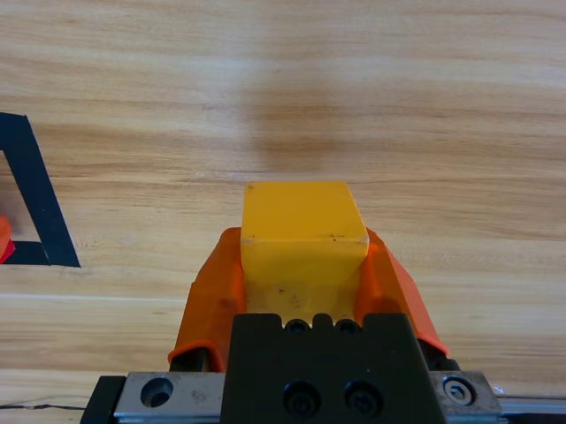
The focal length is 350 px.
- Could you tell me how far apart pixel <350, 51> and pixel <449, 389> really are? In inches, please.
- 5.6 in
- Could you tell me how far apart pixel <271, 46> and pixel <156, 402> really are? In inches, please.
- 5.8 in
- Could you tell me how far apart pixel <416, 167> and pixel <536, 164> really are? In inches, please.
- 2.6 in
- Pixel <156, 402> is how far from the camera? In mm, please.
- 79 mm
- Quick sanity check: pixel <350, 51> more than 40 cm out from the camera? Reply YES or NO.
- NO
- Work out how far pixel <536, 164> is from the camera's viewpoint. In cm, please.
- 19.0 cm
